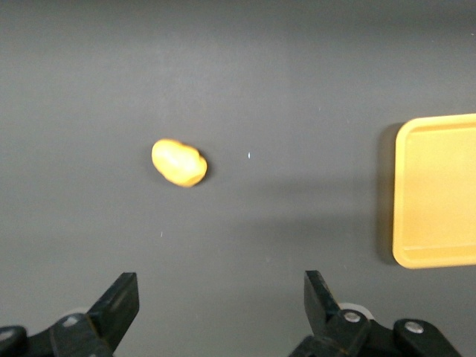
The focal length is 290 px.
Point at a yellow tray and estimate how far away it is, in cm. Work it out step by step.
Pixel: (435, 149)
Endpoints: (434, 117), (434, 266)
Span in pixels = 266 - 117 = 149 px
Real span: about 26.2 cm
Depth = focal length * real span / span in pixels = 290 * 26.2 / 149 = 51.0 cm
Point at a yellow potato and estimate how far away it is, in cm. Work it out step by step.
Pixel: (179, 161)
Endpoints: (152, 152), (205, 174)
Span in pixels = sqrt((205 - 152)^2 + (174 - 152)^2) = 57 px
Real span: about 9.1 cm
Depth = focal length * real span / span in pixels = 290 * 9.1 / 57 = 46.3 cm
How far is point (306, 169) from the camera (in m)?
0.51
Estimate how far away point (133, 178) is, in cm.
51.6
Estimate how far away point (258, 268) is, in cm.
54.8
